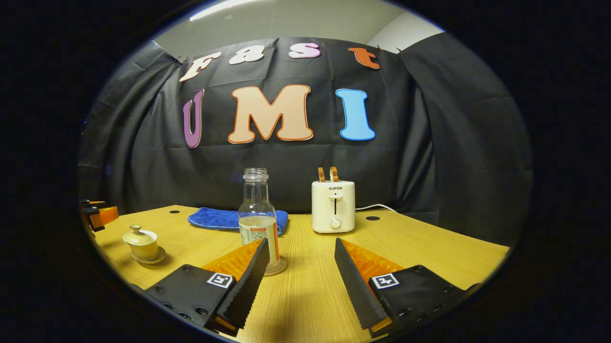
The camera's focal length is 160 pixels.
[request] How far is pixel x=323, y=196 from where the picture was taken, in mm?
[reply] 406 mm
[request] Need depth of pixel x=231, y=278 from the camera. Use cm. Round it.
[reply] 6 cm
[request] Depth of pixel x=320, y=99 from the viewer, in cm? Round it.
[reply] 61 cm
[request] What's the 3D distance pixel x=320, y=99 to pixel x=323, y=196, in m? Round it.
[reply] 0.50 m
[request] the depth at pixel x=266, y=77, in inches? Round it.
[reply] 24 in
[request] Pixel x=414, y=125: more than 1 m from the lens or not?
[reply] nope
